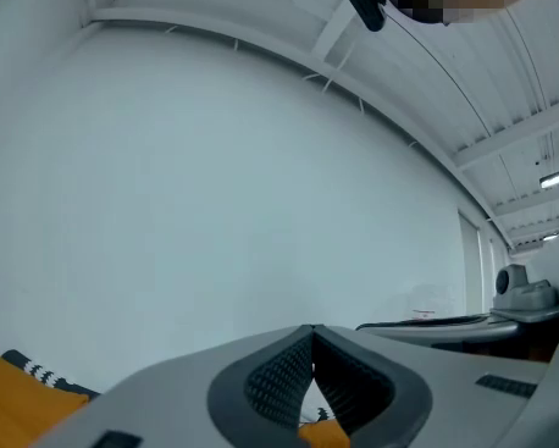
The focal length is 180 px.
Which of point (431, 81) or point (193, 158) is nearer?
point (193, 158)

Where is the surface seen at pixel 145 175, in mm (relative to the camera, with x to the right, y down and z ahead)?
(-555, -203, 692)

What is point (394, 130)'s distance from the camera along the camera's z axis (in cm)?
151.6

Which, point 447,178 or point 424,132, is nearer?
point 424,132

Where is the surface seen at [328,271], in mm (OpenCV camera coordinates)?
(236, 232, 849)

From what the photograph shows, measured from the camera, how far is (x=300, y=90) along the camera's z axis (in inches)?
45.63

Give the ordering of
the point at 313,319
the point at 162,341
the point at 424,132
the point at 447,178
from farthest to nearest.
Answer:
the point at 447,178
the point at 424,132
the point at 313,319
the point at 162,341

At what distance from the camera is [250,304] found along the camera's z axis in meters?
0.696

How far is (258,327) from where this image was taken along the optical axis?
0.677 m

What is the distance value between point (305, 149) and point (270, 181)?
1.050ft

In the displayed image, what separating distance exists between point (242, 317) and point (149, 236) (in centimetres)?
46.8

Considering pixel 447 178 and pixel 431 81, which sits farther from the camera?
pixel 447 178

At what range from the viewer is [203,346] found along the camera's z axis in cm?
59.3

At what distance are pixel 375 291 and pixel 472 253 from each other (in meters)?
2.693

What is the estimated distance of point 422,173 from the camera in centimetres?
149.2

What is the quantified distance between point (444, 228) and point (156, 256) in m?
2.247

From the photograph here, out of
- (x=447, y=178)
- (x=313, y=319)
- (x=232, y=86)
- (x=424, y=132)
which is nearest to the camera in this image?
(x=313, y=319)

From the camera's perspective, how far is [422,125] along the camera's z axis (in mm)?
1438

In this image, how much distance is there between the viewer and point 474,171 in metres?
1.636

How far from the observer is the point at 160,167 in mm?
721

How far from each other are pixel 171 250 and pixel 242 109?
0.803 meters

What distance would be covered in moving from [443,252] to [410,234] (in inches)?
23.23

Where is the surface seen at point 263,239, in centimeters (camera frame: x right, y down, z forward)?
(-7.1, 6.7, 78.8)
